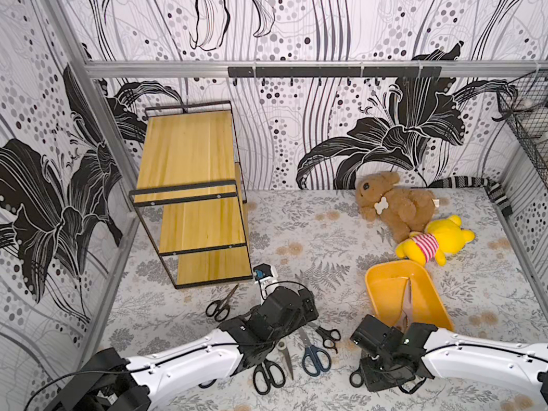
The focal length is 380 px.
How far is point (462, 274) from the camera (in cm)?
104.1
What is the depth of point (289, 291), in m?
0.71
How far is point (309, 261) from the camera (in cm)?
106.8
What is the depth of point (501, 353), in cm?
51.3
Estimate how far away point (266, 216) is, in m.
1.18
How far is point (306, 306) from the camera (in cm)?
68.0
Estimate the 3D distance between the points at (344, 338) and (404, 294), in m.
0.20
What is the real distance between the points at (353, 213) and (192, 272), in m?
0.51
